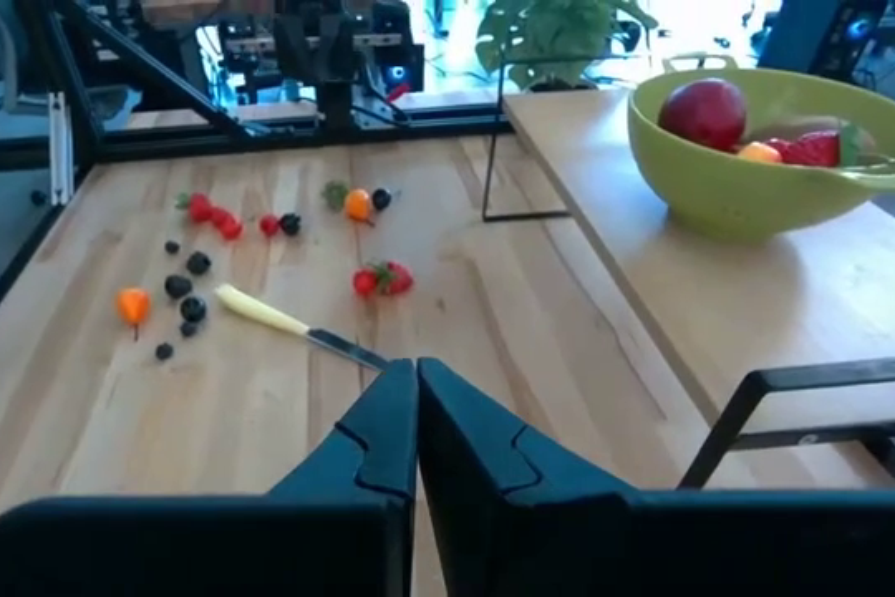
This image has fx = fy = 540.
Measured from the fingertips, the red fruit seen at (x=701, y=110) is 0.302m away.
Measured from the fingertips, the green colander is 0.262m away.
